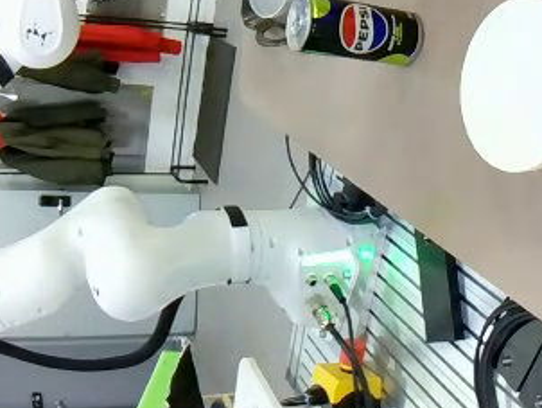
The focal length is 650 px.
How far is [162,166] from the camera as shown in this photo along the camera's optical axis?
4.214 m

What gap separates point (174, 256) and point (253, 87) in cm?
29.4

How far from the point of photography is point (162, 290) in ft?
2.832

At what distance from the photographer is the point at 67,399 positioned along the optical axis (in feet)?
15.454

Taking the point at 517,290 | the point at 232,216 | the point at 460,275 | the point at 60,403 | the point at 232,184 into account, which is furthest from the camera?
the point at 60,403

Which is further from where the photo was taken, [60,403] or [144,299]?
[60,403]

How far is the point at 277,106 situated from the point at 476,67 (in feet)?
1.640

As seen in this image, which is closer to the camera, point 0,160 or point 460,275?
point 460,275

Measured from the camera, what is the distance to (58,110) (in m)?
3.842

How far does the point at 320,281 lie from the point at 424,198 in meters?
0.396

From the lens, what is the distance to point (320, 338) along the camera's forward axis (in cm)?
107.4

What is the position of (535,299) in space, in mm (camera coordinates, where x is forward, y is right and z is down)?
(436, 188, 70)

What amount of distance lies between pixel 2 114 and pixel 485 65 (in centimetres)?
382.3

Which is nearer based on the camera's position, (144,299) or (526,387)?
(526,387)

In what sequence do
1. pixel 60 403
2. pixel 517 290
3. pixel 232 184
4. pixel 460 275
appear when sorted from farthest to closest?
pixel 60 403
pixel 232 184
pixel 460 275
pixel 517 290

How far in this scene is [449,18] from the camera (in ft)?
1.736

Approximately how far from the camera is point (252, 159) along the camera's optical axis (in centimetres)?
351.1

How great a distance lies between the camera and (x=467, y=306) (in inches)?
28.97

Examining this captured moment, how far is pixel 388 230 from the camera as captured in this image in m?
0.893

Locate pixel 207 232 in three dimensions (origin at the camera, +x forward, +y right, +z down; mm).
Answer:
(923, -91, 41)

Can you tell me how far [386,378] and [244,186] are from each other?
2730 millimetres

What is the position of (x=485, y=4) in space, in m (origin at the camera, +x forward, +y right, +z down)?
(0.485, 0.169, -0.160)
